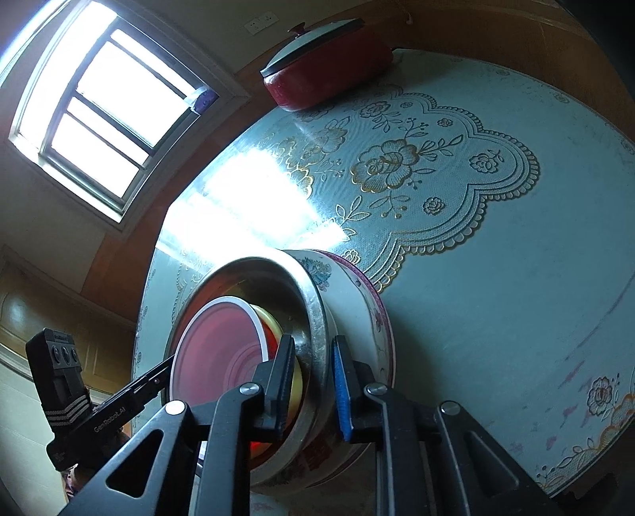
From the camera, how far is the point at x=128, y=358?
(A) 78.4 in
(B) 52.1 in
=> A
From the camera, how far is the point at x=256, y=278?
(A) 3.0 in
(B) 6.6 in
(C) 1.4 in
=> B
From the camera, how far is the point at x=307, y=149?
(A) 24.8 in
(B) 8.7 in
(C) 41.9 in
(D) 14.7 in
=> D
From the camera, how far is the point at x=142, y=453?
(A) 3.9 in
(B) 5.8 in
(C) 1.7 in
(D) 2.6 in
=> C
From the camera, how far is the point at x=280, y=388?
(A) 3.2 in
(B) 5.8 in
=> A
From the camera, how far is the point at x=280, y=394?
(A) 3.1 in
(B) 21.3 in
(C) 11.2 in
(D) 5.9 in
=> A
